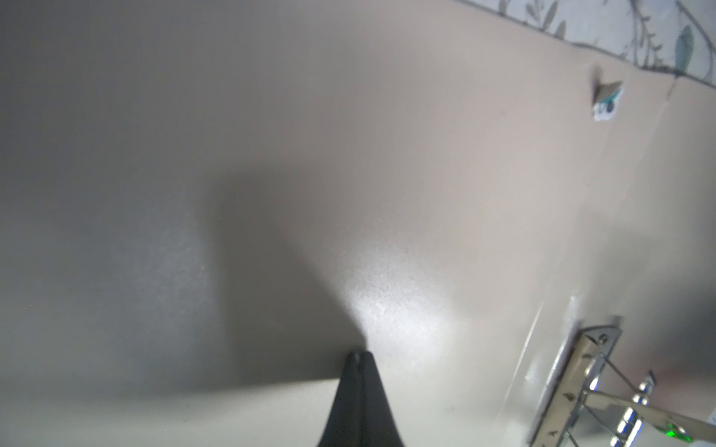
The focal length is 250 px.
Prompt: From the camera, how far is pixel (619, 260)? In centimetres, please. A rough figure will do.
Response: ~12cm

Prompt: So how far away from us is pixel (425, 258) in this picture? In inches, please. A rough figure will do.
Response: ~4in

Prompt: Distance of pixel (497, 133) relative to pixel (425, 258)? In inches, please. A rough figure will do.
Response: ~2in

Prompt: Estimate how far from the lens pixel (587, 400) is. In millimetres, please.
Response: ~144mm

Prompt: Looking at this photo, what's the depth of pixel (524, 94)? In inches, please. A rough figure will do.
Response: ~3in

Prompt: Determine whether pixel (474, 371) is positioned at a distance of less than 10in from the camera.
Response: Yes

